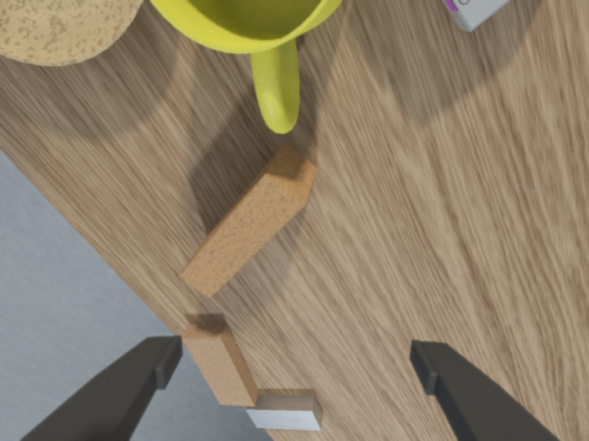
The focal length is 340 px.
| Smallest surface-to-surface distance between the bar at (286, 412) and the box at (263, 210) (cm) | 18 centimetres |
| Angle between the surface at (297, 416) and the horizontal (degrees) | 0 degrees |
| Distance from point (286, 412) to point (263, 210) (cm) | 25 centimetres |
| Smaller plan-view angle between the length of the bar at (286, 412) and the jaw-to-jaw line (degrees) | 18 degrees |
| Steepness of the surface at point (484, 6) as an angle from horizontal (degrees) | 0 degrees |
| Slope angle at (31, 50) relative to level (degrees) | 46 degrees |
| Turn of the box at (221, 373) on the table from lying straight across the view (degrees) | 77 degrees |
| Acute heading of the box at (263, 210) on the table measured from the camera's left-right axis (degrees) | 51 degrees |
